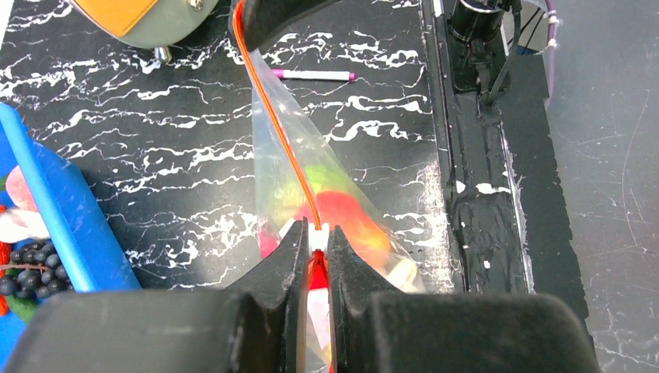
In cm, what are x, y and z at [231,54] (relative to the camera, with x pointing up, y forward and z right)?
(20.2, 50.2, -13.7)

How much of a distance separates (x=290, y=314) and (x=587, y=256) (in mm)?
421

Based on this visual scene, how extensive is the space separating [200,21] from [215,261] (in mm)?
351

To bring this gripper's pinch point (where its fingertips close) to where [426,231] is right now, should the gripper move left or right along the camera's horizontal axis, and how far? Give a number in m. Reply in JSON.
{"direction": "right", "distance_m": 0.123}

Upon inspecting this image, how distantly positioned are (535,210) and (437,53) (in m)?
0.240

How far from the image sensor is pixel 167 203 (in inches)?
17.67

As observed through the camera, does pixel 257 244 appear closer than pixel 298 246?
No

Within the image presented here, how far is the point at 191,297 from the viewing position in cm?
3.3

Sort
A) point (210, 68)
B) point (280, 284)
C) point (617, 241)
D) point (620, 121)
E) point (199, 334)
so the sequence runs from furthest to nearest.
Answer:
point (210, 68)
point (620, 121)
point (617, 241)
point (280, 284)
point (199, 334)

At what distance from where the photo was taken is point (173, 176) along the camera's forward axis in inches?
18.08

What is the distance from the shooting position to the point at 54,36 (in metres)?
0.562

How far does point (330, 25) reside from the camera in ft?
1.618

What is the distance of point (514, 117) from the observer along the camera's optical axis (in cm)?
41.6

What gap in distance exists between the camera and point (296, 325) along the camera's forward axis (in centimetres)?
7.6

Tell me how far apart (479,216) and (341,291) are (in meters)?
0.363

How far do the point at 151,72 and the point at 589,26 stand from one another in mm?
622

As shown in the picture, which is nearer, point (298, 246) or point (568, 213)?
point (298, 246)

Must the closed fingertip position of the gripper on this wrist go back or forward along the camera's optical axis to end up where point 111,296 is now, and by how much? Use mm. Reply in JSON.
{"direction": "back", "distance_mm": 116}

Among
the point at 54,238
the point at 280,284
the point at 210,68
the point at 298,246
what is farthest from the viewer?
the point at 210,68

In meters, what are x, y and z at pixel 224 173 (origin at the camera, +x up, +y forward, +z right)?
(0.022, 0.450, -0.132)

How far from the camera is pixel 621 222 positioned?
0.369 metres

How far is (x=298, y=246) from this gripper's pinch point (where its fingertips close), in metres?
0.039

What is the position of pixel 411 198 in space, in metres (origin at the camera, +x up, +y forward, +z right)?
(-0.011, 0.408, 0.107)

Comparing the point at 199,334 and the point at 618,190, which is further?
the point at 618,190

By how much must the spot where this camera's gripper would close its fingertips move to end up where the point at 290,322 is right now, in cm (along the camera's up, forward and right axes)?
(-0.8, -8.1, -0.5)

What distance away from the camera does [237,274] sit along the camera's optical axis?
0.410 meters

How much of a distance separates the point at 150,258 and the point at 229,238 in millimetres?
108
